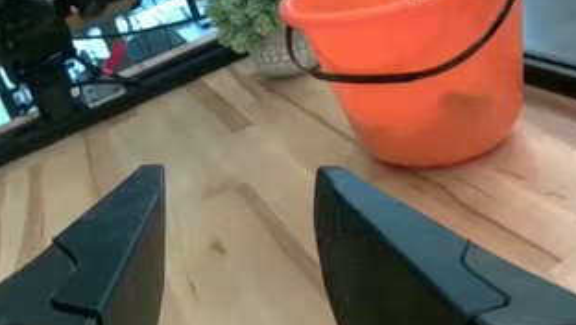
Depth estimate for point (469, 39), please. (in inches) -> 14.2
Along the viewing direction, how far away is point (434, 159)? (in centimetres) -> 42.5
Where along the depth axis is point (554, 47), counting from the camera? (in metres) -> 2.426
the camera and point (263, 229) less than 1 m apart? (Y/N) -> Y.
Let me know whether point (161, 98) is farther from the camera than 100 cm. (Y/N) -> N.
